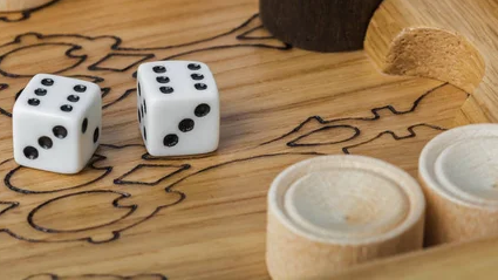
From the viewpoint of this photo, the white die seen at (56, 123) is 32.9 cm away.
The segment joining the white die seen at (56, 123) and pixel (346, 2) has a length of 6.7 cm.
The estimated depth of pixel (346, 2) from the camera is 35.9 cm.
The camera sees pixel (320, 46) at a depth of 36.5 cm.
